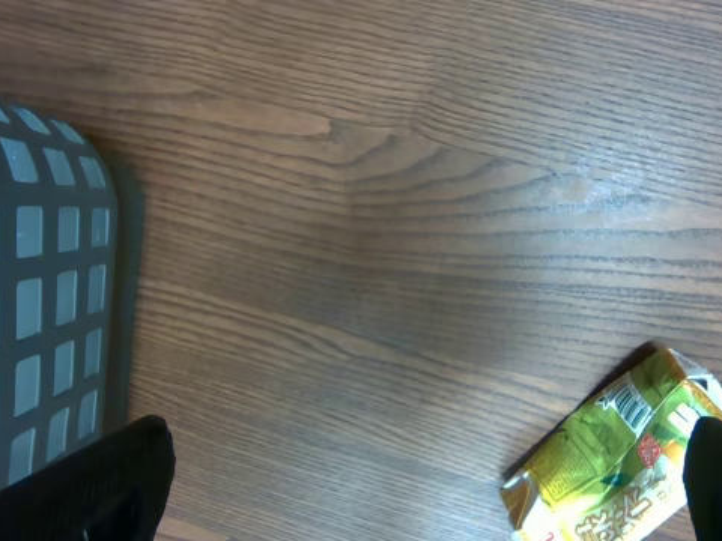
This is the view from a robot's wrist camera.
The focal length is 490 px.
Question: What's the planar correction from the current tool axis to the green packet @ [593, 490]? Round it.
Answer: right 9 centimetres and down 14 centimetres

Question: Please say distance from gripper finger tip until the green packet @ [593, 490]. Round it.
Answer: about 20 centimetres

